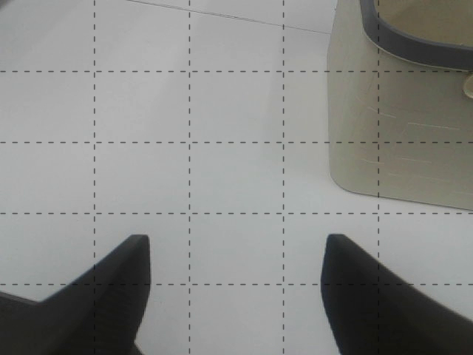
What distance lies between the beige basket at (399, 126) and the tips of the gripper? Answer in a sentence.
Distance from the claw tips to the beige basket at (399, 126) is estimated at 27.1cm.
